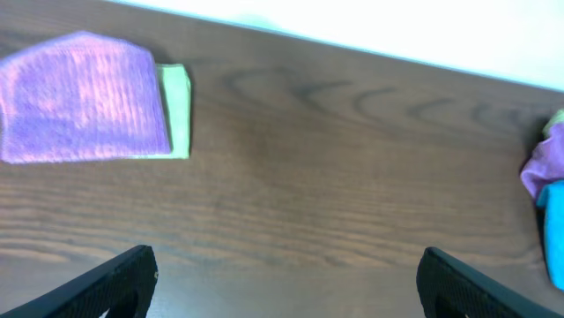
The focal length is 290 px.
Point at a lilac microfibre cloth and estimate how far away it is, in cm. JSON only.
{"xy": [81, 106], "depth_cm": 30.0}
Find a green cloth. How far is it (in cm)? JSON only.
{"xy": [174, 87], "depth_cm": 35.7}
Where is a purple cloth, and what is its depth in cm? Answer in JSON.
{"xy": [543, 170], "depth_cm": 48.9}
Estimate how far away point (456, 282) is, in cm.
7.3
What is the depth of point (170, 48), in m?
0.406
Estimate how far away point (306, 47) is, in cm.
46.6
